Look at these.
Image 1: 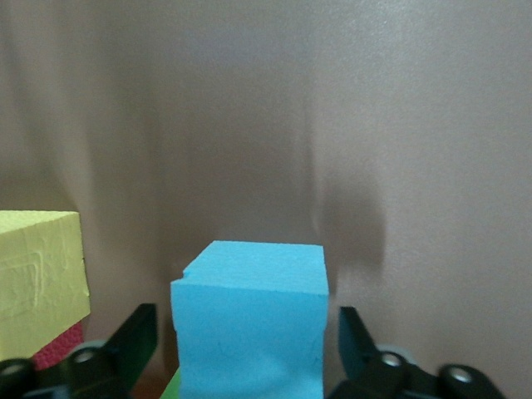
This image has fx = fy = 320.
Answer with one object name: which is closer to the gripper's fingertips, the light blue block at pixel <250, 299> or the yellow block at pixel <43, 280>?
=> light blue block
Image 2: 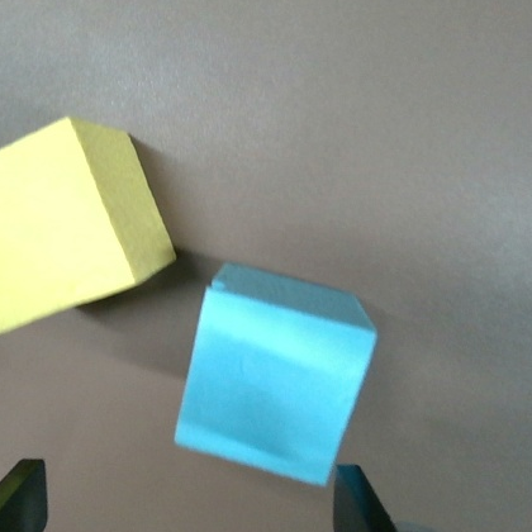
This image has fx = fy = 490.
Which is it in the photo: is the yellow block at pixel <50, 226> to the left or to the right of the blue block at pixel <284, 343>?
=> left
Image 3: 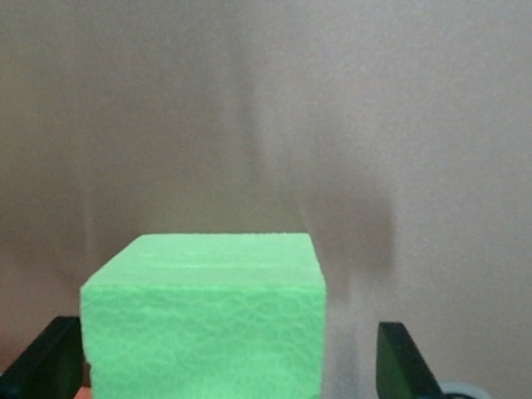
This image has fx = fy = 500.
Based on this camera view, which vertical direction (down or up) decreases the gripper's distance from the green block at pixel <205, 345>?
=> up
